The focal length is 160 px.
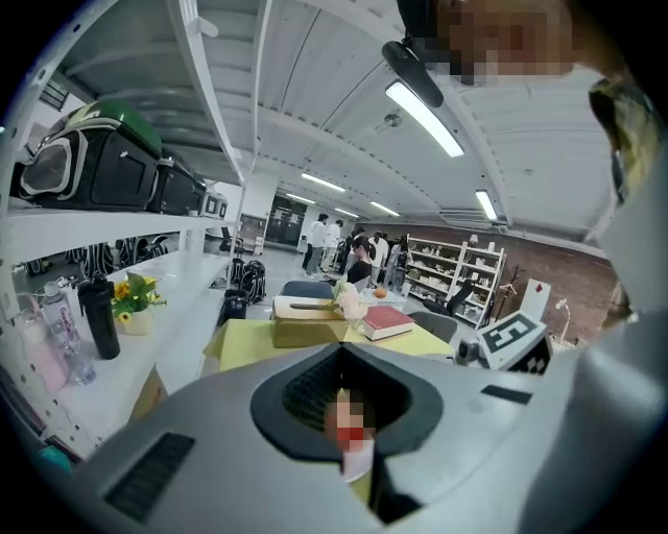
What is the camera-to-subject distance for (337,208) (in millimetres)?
5155

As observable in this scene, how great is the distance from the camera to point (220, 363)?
26.3cm

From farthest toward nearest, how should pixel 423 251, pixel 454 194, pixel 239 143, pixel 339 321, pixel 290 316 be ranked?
pixel 423 251 > pixel 454 194 > pixel 239 143 > pixel 339 321 > pixel 290 316

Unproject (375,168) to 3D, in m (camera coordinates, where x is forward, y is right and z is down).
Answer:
(2.853, 0.792, -1.977)

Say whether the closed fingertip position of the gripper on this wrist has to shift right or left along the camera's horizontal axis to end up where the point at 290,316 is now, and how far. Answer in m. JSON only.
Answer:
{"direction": "left", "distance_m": 0.118}

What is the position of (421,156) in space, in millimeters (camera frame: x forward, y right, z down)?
(2233, 1481, -1901)

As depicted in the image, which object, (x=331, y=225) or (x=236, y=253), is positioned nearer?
(x=236, y=253)

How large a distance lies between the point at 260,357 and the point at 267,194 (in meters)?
5.652

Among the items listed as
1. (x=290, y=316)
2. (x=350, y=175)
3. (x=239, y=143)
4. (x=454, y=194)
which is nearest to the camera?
(x=290, y=316)

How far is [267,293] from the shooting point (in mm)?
2514

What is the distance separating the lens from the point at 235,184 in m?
1.399

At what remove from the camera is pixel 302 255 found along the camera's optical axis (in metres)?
5.448

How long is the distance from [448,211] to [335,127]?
3587 mm

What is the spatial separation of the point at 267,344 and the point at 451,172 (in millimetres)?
3583

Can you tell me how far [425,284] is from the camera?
14.092ft

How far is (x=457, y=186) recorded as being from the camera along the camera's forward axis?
2.601 metres

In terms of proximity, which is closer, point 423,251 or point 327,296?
point 327,296

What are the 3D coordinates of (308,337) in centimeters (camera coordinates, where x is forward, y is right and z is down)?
(39.4, -7.3, 19.0)

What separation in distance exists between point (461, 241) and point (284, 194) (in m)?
5.826

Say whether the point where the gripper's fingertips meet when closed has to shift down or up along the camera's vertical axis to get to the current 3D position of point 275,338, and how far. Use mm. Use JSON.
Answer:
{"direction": "down", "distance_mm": 129}

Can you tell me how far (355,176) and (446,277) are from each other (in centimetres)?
376.5

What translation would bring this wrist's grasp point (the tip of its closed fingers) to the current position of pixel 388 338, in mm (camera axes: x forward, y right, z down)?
(448, 194, 226)

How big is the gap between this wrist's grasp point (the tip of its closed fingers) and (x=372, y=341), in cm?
47.2

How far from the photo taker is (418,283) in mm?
4665

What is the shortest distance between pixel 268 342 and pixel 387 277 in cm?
380.0

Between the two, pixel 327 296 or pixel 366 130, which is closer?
pixel 327 296

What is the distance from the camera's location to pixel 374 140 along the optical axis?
2218mm
